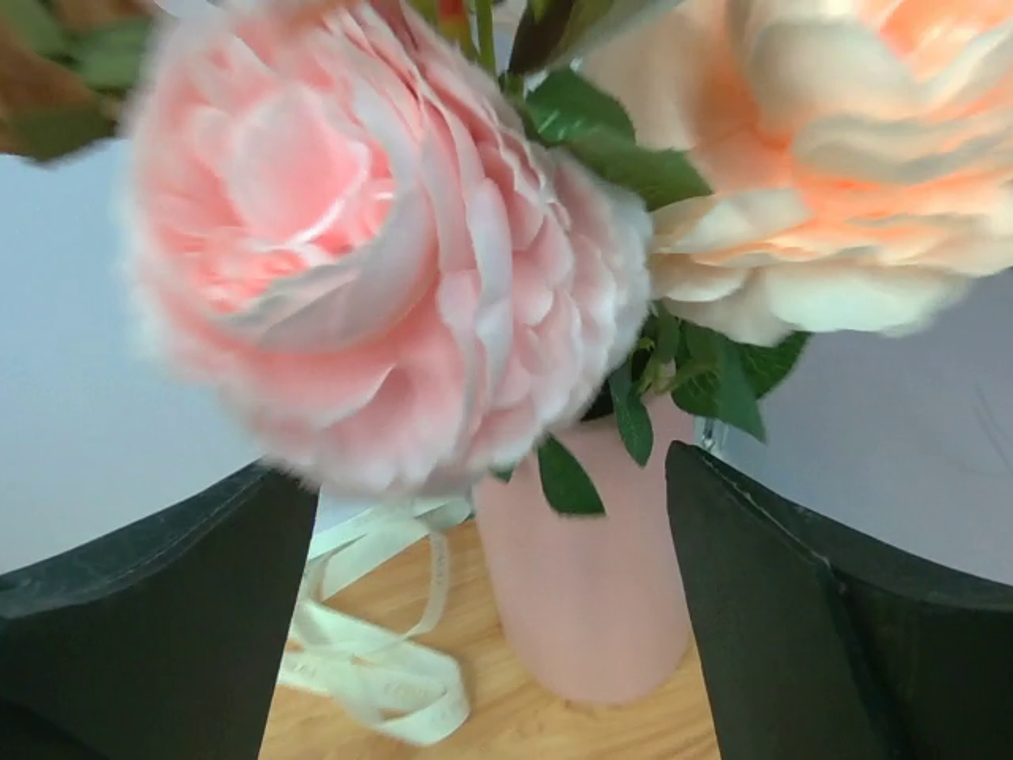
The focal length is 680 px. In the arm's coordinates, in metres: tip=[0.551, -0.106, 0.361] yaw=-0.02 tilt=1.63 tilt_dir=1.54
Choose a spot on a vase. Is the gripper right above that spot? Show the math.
Vase: pixel (586, 578)
Going straight down, the gripper lands at: (466, 458)
Offset right in the picture ~ 0.021 m
Offset up in the picture ~ 0.057 m (measured in the arm's xy plane; from this camera angle, the point appears below the landing spot)
Picture right, in the arm's axes = (cos(yaw), sin(yaw)) = (cos(-0.02), sin(-0.02)) = (1.000, -0.020)
Picture up, in the arm's axes = (-sin(yaw), cos(yaw)) = (0.020, 1.000)
Move = offset right * picture right + offset up * picture up = 0.021 * (1.000, -0.020) + 0.057 * (0.020, 1.000) = (0.022, 0.057) m
Target = tip + move = (0.551, -0.106) + (0.022, 0.057) = (0.573, -0.049) m
Length of the move = sqrt(0.022**2 + 0.057**2) = 0.061 m
Lined up (within 0.02 m)? 0.061 >= 0.02, so no
